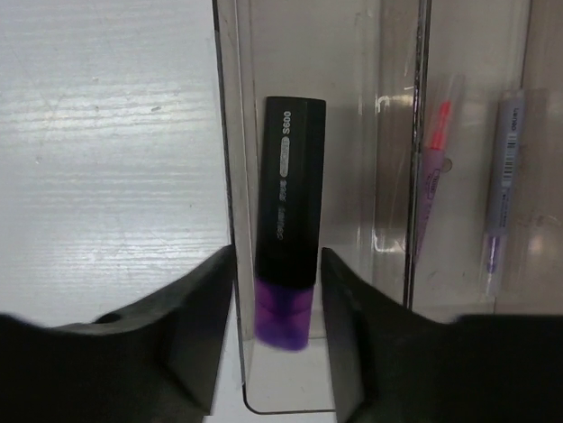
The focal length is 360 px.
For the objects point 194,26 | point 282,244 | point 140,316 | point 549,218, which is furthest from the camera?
point 549,218

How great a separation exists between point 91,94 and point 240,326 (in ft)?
0.525

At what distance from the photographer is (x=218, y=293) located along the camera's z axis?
0.109 m

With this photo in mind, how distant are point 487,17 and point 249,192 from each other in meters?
0.160

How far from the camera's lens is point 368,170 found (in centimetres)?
20.4

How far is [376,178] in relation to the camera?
0.205 meters

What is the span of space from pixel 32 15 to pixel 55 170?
3.13 inches

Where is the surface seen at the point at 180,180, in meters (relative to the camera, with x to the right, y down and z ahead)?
(-0.058, -0.018, 0.205)

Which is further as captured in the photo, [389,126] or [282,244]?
[389,126]

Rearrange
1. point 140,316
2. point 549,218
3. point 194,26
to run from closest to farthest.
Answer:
point 140,316, point 194,26, point 549,218

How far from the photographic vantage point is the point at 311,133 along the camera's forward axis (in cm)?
13.1

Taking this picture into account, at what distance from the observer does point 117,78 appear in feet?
0.624

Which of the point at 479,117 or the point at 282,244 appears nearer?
the point at 282,244

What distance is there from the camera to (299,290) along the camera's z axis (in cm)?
13.9

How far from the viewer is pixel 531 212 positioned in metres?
0.209

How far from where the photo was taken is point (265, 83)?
19.2 cm

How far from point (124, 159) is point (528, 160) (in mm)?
232

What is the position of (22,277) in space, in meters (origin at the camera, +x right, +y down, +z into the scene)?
(-0.159, 0.040, 0.218)

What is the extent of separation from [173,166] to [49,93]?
7.5 cm

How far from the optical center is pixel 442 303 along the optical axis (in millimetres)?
226

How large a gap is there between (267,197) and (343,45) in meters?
0.104

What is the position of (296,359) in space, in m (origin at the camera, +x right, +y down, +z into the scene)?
(0.010, 0.099, 0.236)

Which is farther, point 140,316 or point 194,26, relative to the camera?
point 194,26
